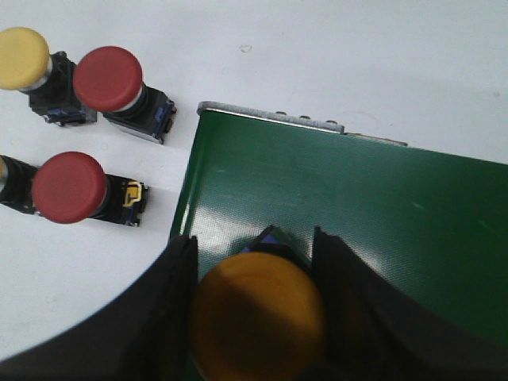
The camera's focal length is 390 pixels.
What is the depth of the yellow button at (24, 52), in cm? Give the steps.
Real span ≈ 3.4 cm
Opposite edges: (24, 28), (24, 86)
Apparent span = 86 − 28 = 58 px
Distance from the camera = focal length × real span / apparent span = 390 × 3.4 / 58 = 22.9 cm
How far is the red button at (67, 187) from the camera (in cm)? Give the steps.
Real span ≈ 3.8 cm
Opposite edges: (35, 204), (102, 170)
Apparent span = √((102 − 35)² + (204 − 170)²) = 75 px
Distance from the camera = focal length × real span / apparent span = 390 × 3.8 / 75 = 19.8 cm
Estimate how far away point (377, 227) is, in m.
0.19
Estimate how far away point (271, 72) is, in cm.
29.0
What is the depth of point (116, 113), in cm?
22.9
